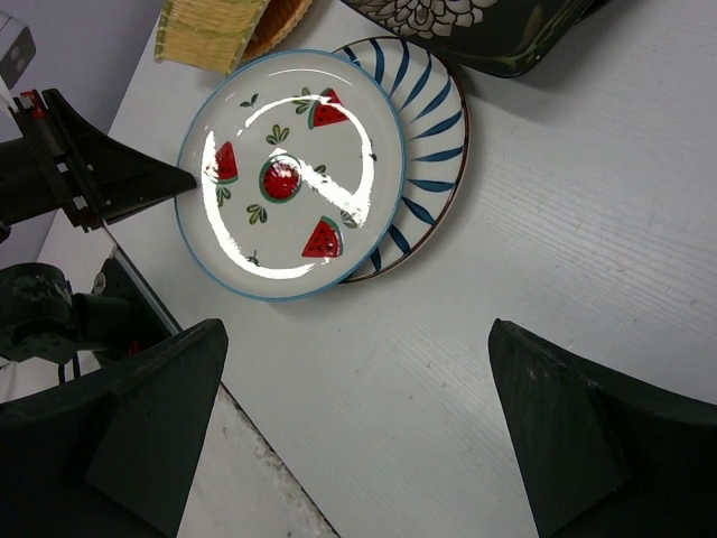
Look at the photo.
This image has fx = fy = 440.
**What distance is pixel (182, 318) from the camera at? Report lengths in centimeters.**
46.6 centimetres.

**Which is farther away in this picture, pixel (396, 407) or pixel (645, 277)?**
Pixel (396, 407).

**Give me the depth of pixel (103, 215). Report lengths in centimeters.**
32.9 centimetres.

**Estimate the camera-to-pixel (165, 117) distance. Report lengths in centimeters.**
54.1 centimetres.

